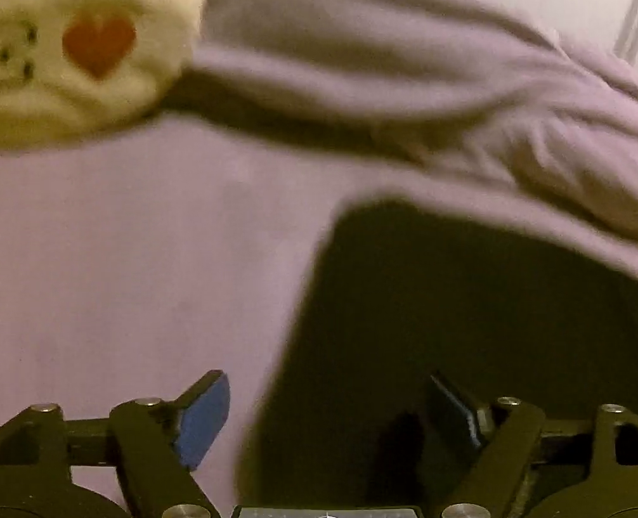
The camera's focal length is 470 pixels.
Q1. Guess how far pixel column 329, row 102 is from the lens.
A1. about 41.6 cm

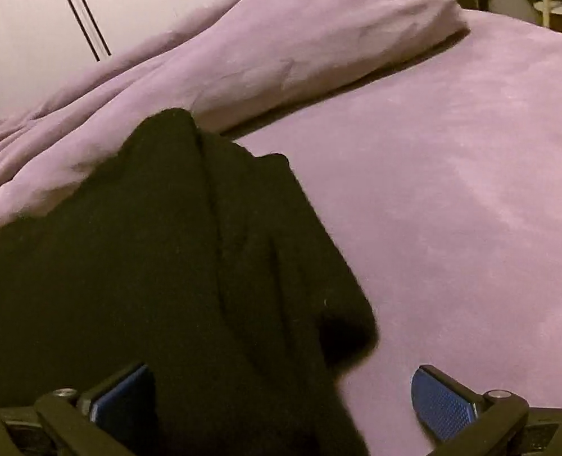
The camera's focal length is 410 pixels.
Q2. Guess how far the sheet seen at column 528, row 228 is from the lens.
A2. about 18.7 cm

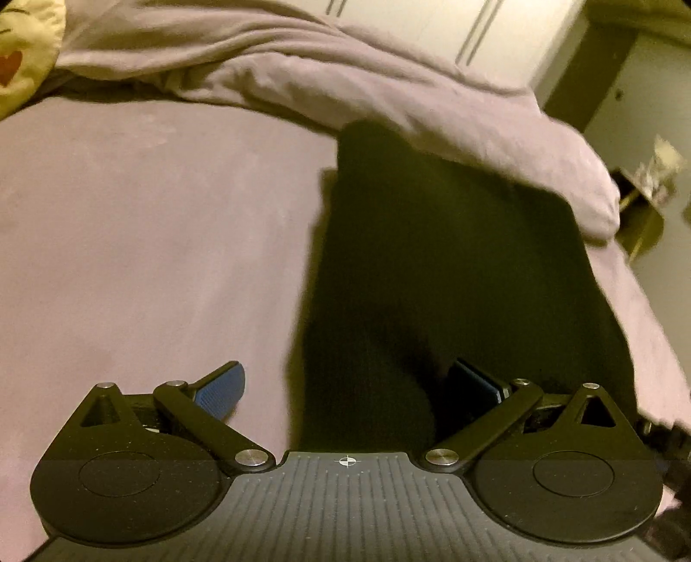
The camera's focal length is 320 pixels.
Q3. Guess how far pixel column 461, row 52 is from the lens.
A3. about 143.1 cm

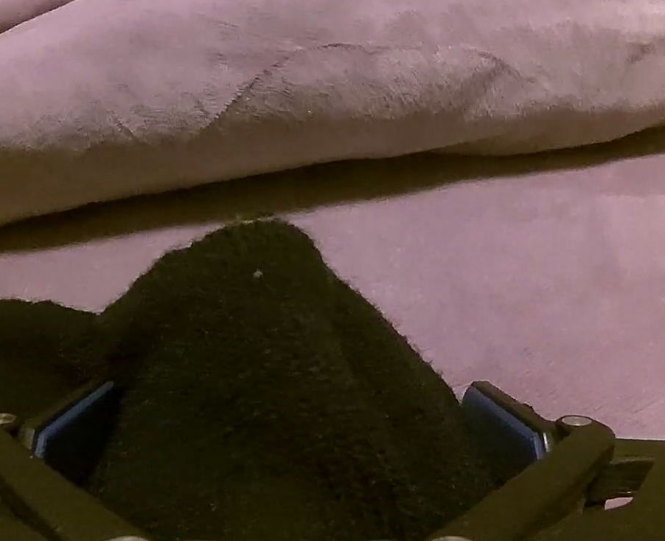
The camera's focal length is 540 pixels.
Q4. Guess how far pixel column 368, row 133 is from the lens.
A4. about 24.0 cm

